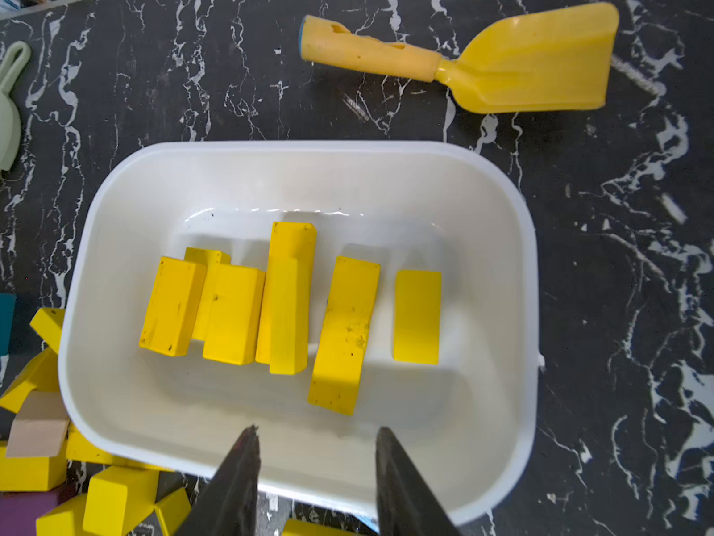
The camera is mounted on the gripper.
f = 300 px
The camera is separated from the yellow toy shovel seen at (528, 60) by 21.8 cm.
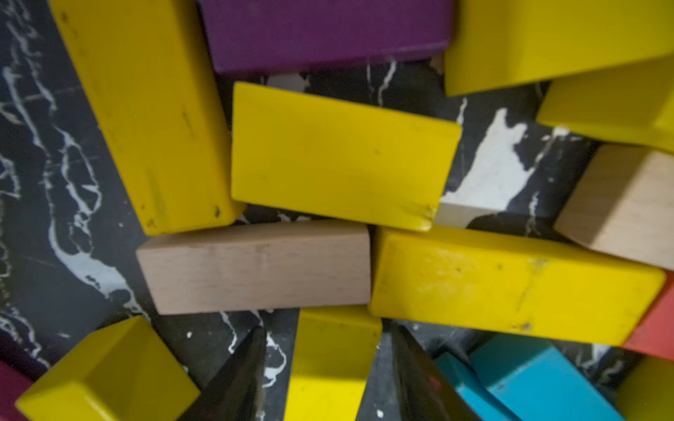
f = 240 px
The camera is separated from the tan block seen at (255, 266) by 7.6 cm.
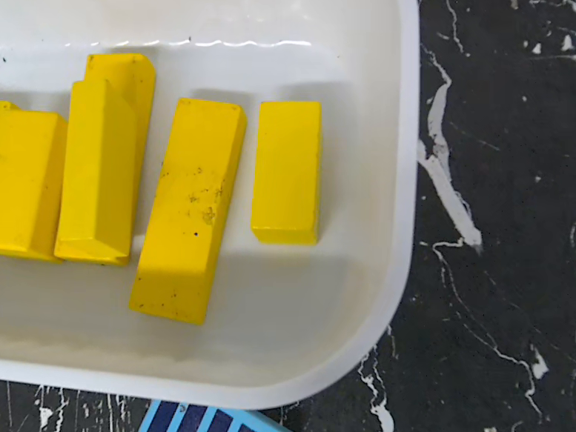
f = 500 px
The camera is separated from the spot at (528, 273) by 20.4 cm.
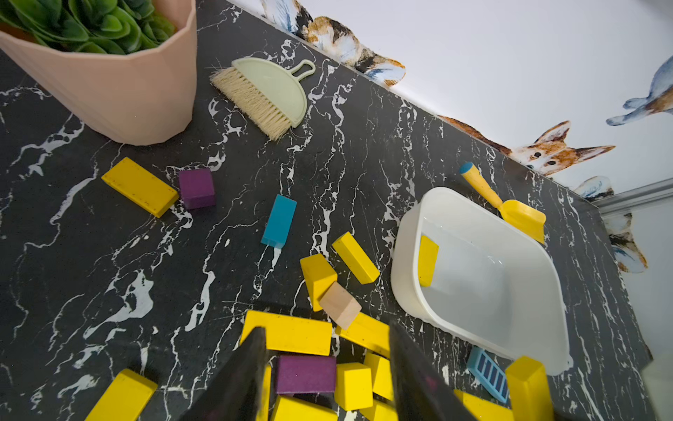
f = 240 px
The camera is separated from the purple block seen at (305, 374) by 22.7 cm.
